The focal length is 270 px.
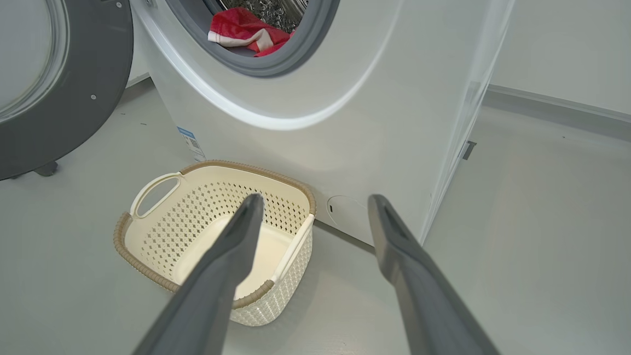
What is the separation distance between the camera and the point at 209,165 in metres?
0.512

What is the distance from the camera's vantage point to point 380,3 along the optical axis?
268 mm

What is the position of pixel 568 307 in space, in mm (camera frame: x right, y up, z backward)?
(381, -195, -390)

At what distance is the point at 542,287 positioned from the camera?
420 millimetres

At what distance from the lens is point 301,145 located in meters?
0.425

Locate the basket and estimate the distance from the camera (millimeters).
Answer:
(185,221), 515 millimeters

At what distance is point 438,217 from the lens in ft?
1.796

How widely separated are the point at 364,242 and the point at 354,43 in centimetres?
34.5

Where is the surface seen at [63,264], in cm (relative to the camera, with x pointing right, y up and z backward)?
(-52.6, -17.9, -51.6)

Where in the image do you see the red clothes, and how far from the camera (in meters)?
[239,27], 0.442 meters

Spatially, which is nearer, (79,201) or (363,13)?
(363,13)

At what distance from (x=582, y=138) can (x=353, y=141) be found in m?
0.740

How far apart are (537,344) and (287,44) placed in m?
0.523

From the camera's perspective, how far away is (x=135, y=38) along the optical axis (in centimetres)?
49.8

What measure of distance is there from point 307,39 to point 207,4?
24.9cm

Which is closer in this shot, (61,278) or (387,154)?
(387,154)

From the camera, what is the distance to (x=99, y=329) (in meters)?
0.406

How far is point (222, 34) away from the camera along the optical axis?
0.432 metres

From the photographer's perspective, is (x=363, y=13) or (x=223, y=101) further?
(x=223, y=101)
